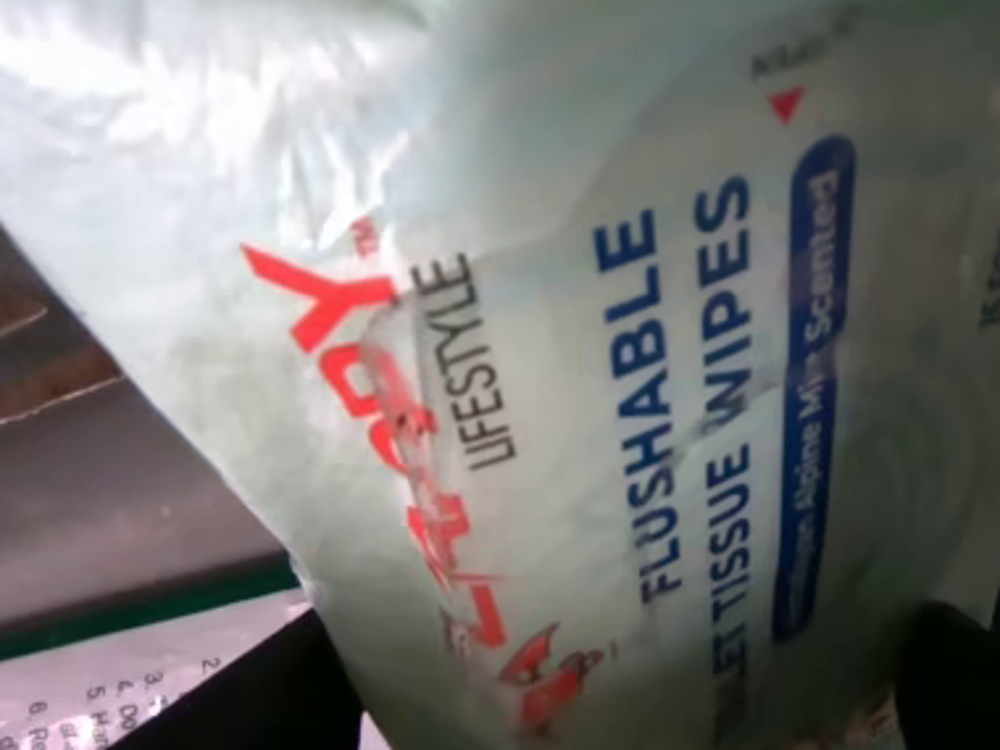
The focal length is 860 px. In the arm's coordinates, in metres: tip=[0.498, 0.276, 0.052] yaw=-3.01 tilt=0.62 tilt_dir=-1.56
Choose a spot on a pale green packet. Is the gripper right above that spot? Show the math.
Pale green packet: pixel (546, 188)
Going straight down, the gripper lands at: (616, 650)
Error right in the picture: about -0.008 m
Error up in the picture: about 0.035 m
Picture right, in the arm's axes = (cos(yaw), sin(yaw)) = (cos(-3.01), sin(-3.01)) = (-0.991, -0.131)
Picture up, in the arm's axes = (-sin(yaw), cos(yaw)) = (0.131, -0.991)
Move = error right * picture right + error up * picture up = -0.008 * (-0.991, -0.131) + 0.035 * (0.131, -0.991) = (0.013, -0.034) m
Goal = tip + move = (0.498, 0.276) + (0.013, -0.034) = (0.511, 0.242) m
Length of the move = sqrt(0.013^2 + (-0.034)^2) = 0.036 m
Lined up (within 0.02 m)? 0.036 >= 0.02, so no
